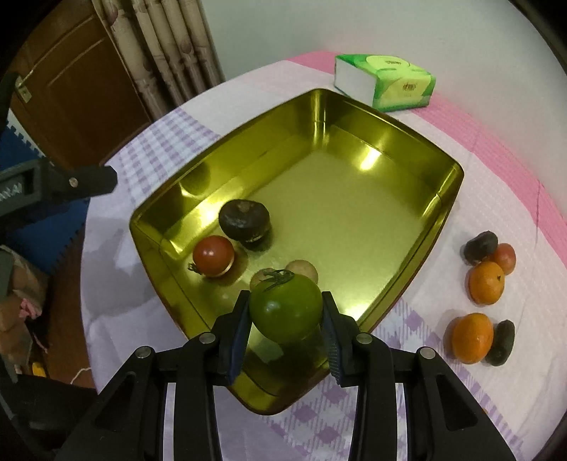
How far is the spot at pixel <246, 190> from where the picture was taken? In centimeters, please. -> 19.8 centimetres.
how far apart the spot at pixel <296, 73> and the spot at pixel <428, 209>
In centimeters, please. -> 33.2 centimetres.
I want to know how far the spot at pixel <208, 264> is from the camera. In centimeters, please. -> 14.6 centimetres.
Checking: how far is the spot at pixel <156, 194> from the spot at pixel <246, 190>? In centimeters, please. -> 8.3 centimetres.
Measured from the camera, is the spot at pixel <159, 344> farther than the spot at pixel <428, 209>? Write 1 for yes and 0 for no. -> 0
